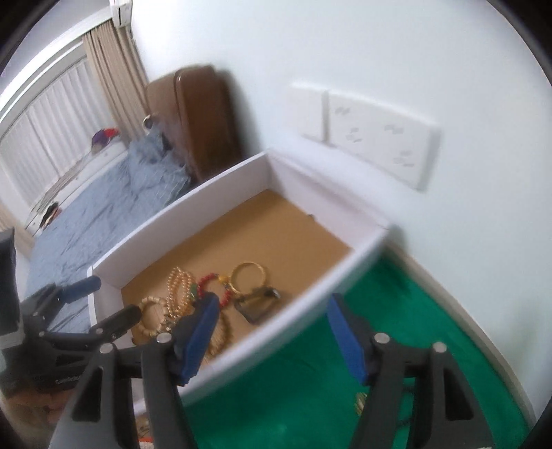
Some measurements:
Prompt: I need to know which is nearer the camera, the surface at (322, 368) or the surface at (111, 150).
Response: The surface at (322, 368)

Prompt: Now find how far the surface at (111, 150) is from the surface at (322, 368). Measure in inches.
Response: 131.7 in

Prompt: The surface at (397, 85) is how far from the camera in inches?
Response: 6.5 in

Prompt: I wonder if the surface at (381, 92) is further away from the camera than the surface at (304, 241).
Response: No

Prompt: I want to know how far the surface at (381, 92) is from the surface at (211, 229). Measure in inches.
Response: 16.3 in

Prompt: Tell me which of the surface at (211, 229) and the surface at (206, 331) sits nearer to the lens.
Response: The surface at (206, 331)

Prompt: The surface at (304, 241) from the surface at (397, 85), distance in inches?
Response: 12.4 in

